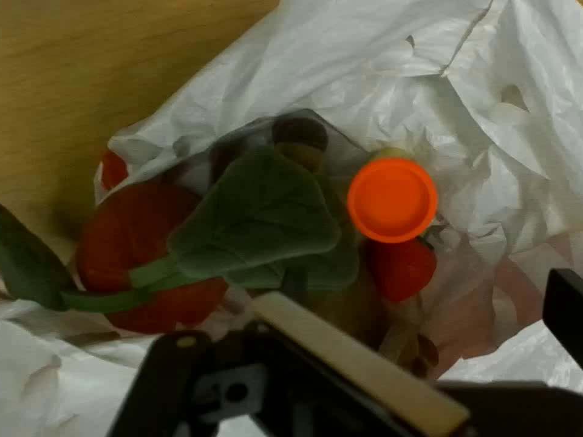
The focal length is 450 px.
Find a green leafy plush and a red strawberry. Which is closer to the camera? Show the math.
Green leafy plush: at (257, 213), depth ≈ 21.0 cm
Red strawberry: at (401, 272), depth ≈ 29.5 cm
Comparison: 21.0 < 29.5
Closer: green leafy plush
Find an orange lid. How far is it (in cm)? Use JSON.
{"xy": [392, 200], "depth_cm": 25.7}
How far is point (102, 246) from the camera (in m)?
0.23
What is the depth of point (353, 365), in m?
0.09
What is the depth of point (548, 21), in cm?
20.9
